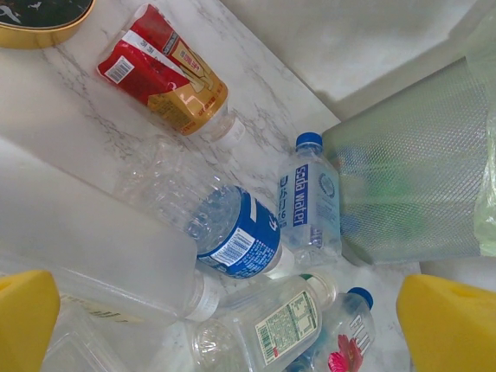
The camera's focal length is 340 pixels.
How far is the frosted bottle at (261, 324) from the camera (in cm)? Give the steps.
Physical size ≈ 6.1 cm
Opposite edges: (234, 294), (294, 359)
Size in pixels = √((294 - 234)² + (359 - 294)²) = 88 px
Depth = focal length · physical size / size in pixels = 340 · 6.1 / 88 = 23.6 cm
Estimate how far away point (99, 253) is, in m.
0.169
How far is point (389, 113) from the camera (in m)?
0.405
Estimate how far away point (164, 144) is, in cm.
28.3
